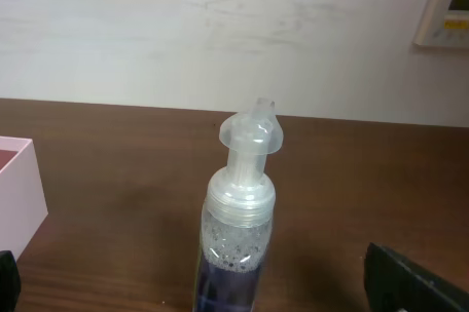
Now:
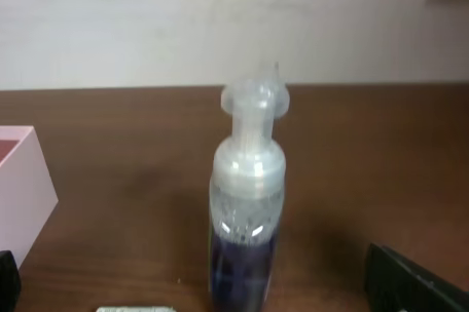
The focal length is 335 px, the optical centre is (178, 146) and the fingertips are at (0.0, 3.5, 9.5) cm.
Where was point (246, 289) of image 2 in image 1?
out of view
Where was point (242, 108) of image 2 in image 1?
[239, 142]
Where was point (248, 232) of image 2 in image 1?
[236, 259]
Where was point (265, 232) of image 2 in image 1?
[252, 260]
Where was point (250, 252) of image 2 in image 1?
[236, 279]
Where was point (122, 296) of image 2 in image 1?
out of view
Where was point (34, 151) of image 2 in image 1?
[30, 163]
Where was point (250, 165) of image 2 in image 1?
[242, 196]
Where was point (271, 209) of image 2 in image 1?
[259, 239]
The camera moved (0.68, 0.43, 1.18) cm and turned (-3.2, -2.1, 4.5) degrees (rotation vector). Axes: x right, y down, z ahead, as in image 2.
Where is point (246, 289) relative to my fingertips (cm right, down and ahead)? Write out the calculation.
In image 1: out of view, so can't triangulate
Depth ≈ 21.1 cm
Right of the camera = (x − centre x) × depth ÷ focal length = (246 − 178) × 21.1 ÷ 335 = 4.3 cm
Down from the camera = (y − centre y) × depth ÷ focal length = (289 − 146) × 21.1 ÷ 335 = 9.0 cm
From the fingertips = (right, down, depth) − fingertips = (4.3, 9.0, 21.1) − (0.0, 3.5, 9.5) = (4.3, 5.5, 11.6) cm
Is that point where the fingertips would close? no
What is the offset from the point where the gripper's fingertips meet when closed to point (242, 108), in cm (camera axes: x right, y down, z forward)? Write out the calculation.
In image 1: (239, 142)
Lens distortion: small
Corrected for the turn = (239, 142) rotated by (3.2, 2.1, -4.5) degrees = (251, 118)
Parallax in y = 118 − 108 = 10 px
Pixels from centre = 118 − 146 = -28 px
Depth = (focal length × move down − pixels from centre × move ahead) ÷ parallax = (335 × 0.43 − (-28) × 1.18) ÷ 10 = (144.05 − (-33.04)) ÷ 10 = 177.09 ÷ 10 = 17.7 cm
Right of the camera = (x − centre x) × depth ÷ focal length = (242 − 178) × 17.7 ÷ 335 = 3.4 cm
Down from the camera = (y − centre y) × depth ÷ focal length = (108 − 146) × 17.7 ÷ 335 = -2.0 cm
From the fingertips = (right, down, depth) − fingertips = (3.4, -2.0, 17.7) − (0.0, 3.5, 9.5) = (3.4, -5.5, 8.2) cm
Is that point where the fingertips would close? no
